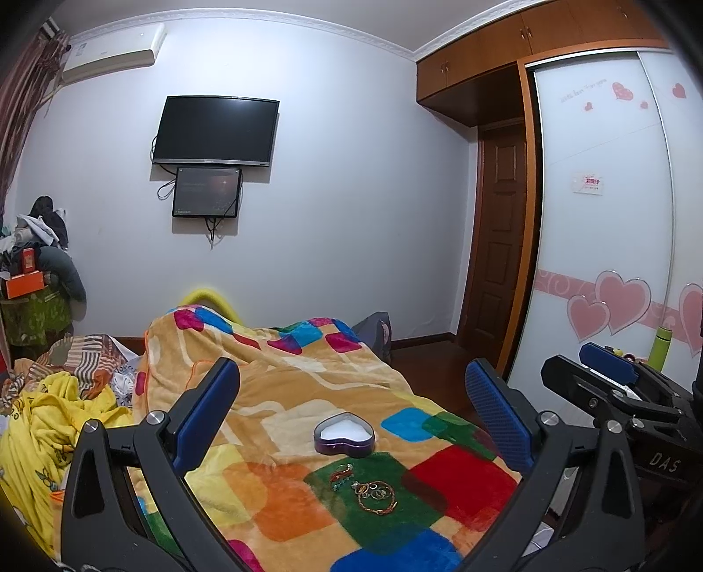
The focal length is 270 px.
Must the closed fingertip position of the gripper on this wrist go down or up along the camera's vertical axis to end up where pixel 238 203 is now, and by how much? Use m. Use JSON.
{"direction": "up", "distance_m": 0.509}

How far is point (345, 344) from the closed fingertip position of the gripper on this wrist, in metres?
0.867

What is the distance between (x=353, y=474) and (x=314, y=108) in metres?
1.875

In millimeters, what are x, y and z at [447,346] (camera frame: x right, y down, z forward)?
(867, 571, 2320)

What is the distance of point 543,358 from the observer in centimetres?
102.4

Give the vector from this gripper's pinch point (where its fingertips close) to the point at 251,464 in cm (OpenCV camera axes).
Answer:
(-14.6, 22.7, 17.7)

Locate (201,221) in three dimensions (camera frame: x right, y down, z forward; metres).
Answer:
(-0.884, -0.369, 1.387)

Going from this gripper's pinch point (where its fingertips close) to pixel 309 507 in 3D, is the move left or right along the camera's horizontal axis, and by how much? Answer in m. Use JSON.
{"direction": "left", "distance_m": 0.053}

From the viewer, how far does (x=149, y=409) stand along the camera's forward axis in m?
0.471

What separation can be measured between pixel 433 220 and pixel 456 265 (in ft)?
1.638

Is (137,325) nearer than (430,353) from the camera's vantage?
Yes

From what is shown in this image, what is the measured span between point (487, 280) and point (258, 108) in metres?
2.106

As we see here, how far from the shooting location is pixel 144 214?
121.4 cm

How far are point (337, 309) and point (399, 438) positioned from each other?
4.859ft

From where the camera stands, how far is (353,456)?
37.4 centimetres

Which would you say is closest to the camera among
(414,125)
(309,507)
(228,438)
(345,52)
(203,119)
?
(309,507)

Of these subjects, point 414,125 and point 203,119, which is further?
point 414,125

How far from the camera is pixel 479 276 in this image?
213.8 centimetres

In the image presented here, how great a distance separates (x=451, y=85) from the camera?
4.655 ft

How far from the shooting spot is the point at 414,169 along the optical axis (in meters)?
1.918

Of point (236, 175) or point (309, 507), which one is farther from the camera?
point (236, 175)

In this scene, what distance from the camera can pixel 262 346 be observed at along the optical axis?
34.71 inches

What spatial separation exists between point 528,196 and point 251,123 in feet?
5.097

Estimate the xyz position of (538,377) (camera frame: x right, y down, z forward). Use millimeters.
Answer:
(911, 459, 1037)

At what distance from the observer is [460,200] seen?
218.2 cm

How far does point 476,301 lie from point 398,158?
1.345 m

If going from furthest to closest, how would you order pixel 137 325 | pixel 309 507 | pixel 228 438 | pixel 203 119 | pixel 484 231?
pixel 484 231, pixel 137 325, pixel 203 119, pixel 228 438, pixel 309 507
